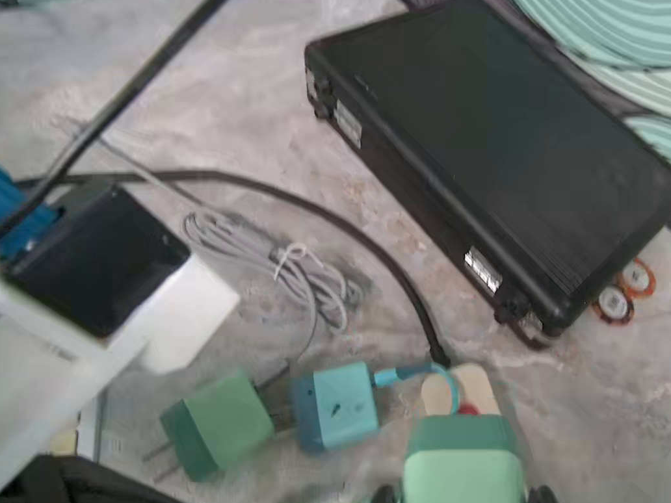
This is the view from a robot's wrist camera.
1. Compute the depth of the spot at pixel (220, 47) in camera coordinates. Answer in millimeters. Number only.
462
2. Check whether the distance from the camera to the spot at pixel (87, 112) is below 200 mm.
No
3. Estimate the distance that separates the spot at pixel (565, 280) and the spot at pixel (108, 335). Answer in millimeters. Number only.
254
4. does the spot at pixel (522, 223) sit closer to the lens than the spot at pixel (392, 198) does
Yes
